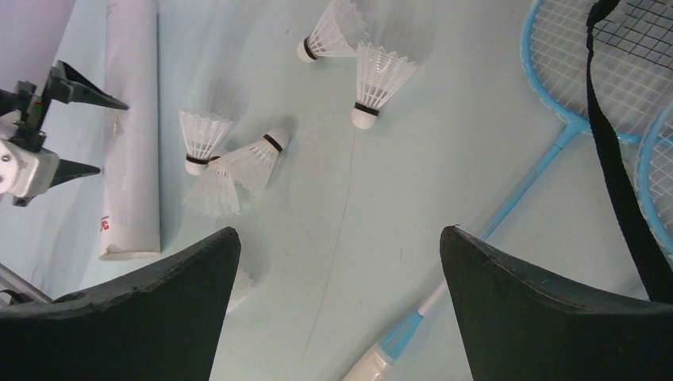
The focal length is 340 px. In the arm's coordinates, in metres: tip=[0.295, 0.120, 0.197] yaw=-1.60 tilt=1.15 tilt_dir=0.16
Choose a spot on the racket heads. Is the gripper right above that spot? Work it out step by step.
Racket heads: pixel (571, 55)
Going straight down, the gripper lands at: (421, 251)
Gap right in the image ~ 0.141 m
Gap up in the image ~ 0.162 m
Image right, in the arm's axes = (cos(yaw), sin(yaw)) = (cos(-1.60), sin(-1.60)) = (-0.029, -1.000)
Image up, in the arm's axes = (-sin(yaw), cos(yaw)) = (1.000, -0.029)
Move = gap right * image right + gap up * image up = 0.141 * (-0.029, -1.000) + 0.162 * (1.000, -0.029) = (0.158, -0.146) m
Goal = tip + move = (0.295, 0.120) + (0.158, -0.146) = (0.453, -0.026) m
Distance to move = sqrt(0.158**2 + (-0.146)**2) = 0.215 m
Lined up (within 0.02 m)? 0.215 >= 0.02, so no
